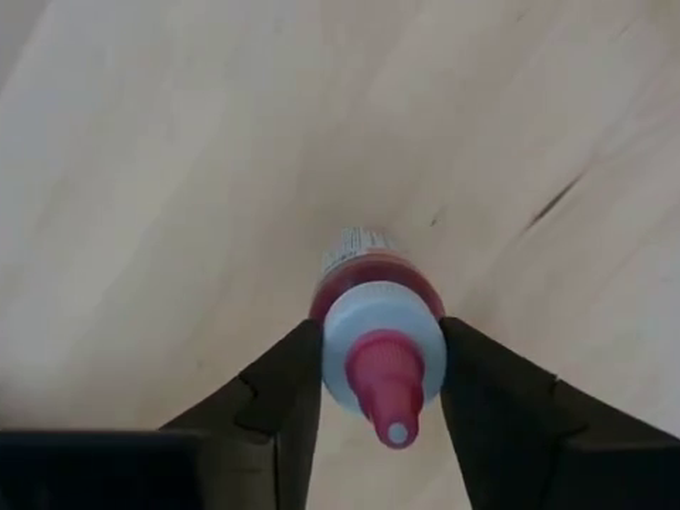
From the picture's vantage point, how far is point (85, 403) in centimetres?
23.4

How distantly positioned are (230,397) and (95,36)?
0.721ft

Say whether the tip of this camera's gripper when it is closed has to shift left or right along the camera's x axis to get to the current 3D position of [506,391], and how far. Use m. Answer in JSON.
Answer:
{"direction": "right", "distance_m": 0.020}

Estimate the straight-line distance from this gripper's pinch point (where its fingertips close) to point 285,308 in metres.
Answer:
0.119

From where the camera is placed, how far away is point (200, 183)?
0.222 meters

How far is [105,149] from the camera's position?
22.3 centimetres

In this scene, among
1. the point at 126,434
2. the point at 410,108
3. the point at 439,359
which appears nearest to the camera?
the point at 126,434

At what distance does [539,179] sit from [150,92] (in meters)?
0.190

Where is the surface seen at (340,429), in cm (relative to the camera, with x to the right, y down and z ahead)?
(0.0, 8.9, 23.3)

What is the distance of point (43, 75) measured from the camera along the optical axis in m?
0.217

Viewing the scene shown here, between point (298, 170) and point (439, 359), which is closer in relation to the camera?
point (439, 359)

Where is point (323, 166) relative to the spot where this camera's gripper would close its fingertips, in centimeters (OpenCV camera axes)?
(-1.4, -6.1, 10.5)

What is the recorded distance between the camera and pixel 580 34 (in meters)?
0.208

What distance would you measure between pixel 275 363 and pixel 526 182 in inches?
6.98

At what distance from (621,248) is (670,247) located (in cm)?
2.4

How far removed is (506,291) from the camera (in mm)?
224

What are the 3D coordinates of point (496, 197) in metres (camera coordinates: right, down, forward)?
(0.073, -0.027, 0.218)

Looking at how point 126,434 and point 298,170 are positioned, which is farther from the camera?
point 298,170

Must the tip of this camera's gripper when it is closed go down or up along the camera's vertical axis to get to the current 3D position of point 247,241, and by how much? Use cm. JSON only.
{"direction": "up", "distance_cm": 2.7}

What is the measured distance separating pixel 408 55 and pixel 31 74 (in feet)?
0.595

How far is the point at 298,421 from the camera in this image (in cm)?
7.0

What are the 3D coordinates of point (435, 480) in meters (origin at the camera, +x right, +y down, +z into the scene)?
(0.049, 0.117, 0.237)

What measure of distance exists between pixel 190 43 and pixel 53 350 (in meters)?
0.171

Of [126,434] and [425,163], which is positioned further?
[425,163]

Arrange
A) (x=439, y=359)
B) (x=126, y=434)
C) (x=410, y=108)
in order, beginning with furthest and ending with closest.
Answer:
(x=410, y=108) → (x=439, y=359) → (x=126, y=434)

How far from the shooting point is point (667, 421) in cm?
23.4

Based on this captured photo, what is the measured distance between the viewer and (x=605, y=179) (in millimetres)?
217
